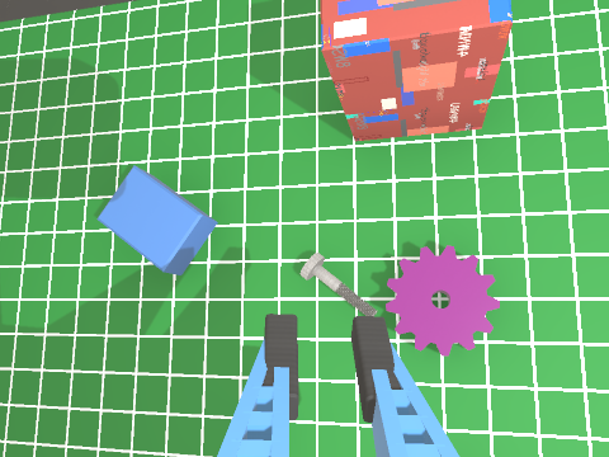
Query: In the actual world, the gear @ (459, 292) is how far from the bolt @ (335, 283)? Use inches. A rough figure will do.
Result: 2 in
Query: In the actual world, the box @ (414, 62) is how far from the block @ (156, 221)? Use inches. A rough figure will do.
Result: 6 in
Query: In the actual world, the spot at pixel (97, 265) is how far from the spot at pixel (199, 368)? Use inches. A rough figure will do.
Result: 3 in
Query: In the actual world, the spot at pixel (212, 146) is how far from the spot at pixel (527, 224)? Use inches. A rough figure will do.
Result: 7 in
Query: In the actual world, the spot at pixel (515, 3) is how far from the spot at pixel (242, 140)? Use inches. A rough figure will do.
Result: 6 in
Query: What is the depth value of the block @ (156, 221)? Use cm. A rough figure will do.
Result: 27 cm
